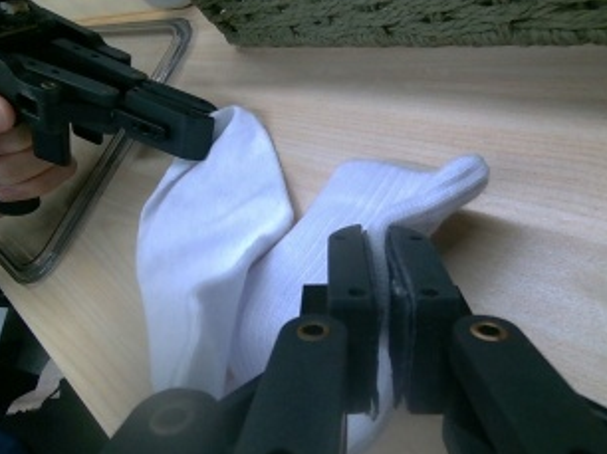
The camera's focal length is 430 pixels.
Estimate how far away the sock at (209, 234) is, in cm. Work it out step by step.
Real size ~ 12.2 cm
Edges: (151, 377), (257, 120)
Size in pixels = sqrt((257 - 151)**2 + (377 - 120)**2) = 278 px
Distance from the camera = focal length * real size / size in pixels = 430 * 12.2 / 278 = 18.9 cm
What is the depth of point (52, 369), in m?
0.36
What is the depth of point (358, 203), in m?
0.15
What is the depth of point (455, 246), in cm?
12.6
